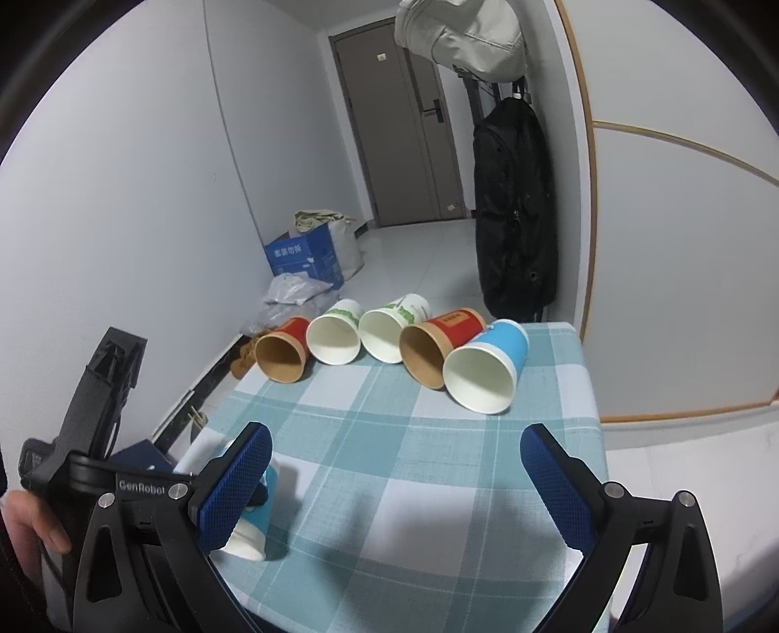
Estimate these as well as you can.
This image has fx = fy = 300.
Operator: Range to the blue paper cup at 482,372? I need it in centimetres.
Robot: 27.6 cm
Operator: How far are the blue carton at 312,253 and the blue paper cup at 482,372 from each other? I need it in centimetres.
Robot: 133.5 cm
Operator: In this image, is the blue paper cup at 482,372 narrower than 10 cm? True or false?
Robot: True
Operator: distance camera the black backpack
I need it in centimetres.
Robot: 44.3 cm
